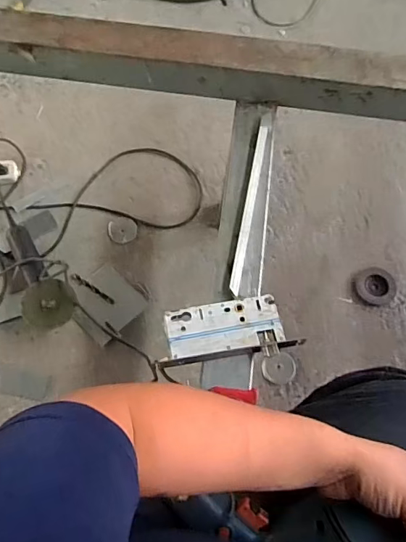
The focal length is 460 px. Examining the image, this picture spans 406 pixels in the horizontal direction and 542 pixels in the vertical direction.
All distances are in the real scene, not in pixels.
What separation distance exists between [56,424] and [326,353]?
0.89 meters

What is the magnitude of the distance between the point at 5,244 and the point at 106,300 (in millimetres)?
298

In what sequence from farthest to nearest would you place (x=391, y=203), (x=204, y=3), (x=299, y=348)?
(x=204, y=3), (x=391, y=203), (x=299, y=348)

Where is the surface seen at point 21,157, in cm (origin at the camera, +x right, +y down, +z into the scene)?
(-48.9, -30.3, 124.1)

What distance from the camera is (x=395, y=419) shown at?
1.907 ft

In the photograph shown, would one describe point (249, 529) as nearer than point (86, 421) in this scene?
No

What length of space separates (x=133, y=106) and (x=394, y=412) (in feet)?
3.55

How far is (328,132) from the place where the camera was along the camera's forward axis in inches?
52.01

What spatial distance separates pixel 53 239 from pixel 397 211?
90.1cm

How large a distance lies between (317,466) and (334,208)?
3.169 ft

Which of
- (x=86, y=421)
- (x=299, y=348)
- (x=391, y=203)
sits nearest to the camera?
(x=86, y=421)

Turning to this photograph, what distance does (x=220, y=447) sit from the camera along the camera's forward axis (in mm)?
375

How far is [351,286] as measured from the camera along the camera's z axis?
1.17 metres

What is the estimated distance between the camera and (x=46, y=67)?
87.7 centimetres

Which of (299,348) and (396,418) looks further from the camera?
(299,348)

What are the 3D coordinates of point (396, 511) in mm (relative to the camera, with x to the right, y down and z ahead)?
(165, 205, 395)

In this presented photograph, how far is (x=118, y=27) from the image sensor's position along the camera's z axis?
86.1 centimetres

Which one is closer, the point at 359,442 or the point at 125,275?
the point at 359,442

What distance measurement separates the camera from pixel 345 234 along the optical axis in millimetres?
1223

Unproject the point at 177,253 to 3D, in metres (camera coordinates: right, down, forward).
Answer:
(-0.064, -0.043, 1.168)

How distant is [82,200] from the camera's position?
3.926 feet

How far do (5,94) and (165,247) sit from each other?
2.243 feet

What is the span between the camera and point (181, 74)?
86.4cm
